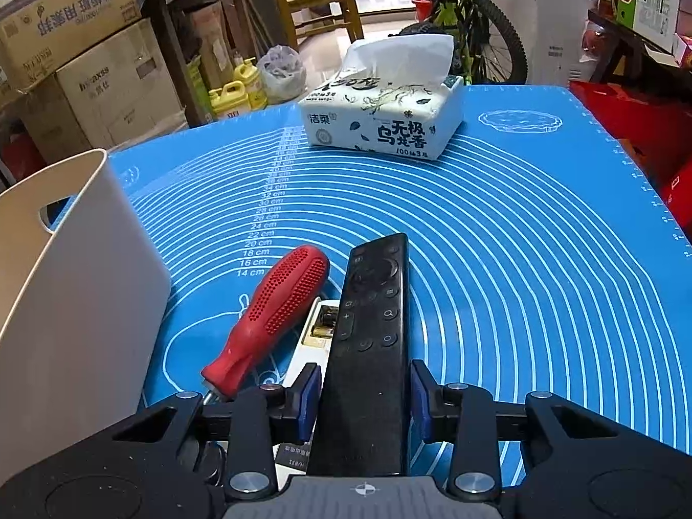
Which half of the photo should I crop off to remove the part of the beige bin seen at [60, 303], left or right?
Left.
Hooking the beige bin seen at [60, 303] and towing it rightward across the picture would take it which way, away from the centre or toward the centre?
Toward the centre.
